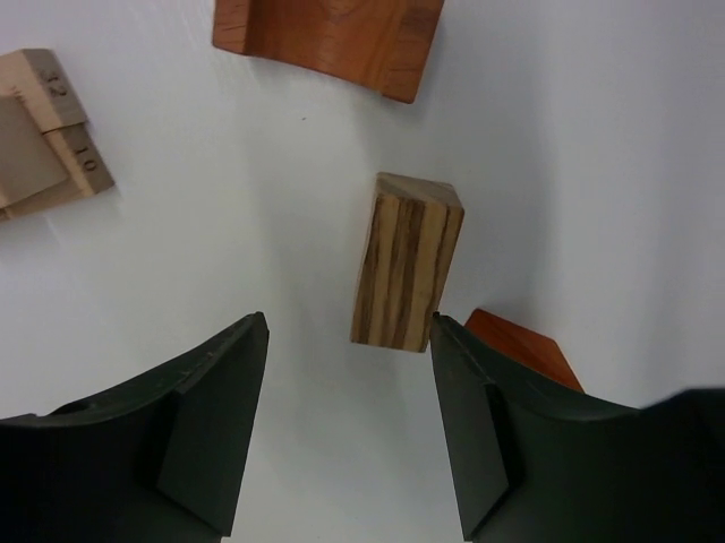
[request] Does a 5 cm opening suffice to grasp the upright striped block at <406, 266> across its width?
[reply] Yes.
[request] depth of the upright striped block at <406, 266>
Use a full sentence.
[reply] The range from the camera to the upright striped block at <406, 266> is 15.4 cm.
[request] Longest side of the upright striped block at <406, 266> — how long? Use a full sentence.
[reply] Judging from the image, the upright striped block at <406, 266> is about 6.5 cm long.
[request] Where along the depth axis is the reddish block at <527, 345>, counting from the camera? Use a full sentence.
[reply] In this image, the depth of the reddish block at <527, 345> is roughly 18.5 cm.
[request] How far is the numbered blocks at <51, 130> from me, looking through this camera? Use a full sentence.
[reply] Seen from the camera, the numbered blocks at <51, 130> lies at a depth of 15.3 cm.
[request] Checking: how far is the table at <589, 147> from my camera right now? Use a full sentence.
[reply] The camera sees the table at <589, 147> at a depth of 16.2 cm.
